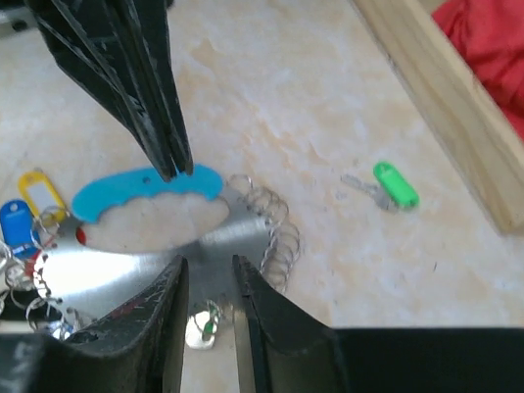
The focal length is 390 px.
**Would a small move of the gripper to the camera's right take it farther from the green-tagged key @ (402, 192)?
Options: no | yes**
no

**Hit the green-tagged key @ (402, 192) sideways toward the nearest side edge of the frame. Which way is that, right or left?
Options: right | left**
right

